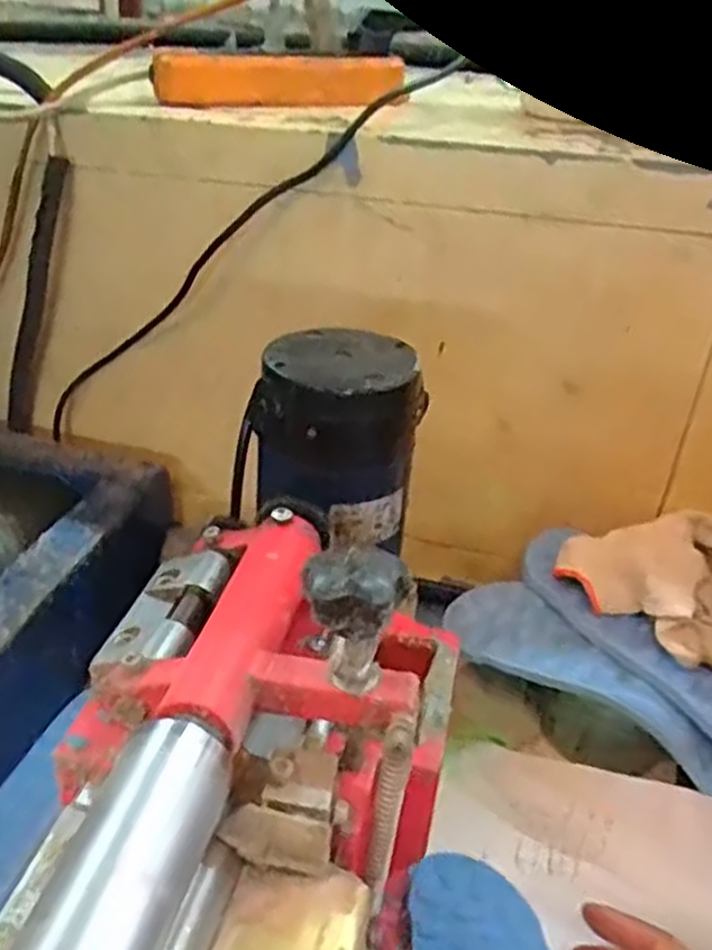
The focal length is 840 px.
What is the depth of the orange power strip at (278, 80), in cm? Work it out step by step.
Endpoints: (151, 79), (403, 79)
Physical span ≈ 18.9 cm
Span in pixels = 403 - 151 = 252 px
Distance from the camera = focal length × physical span / span in pixels = 840 × 18.9 / 252 = 63.0 cm
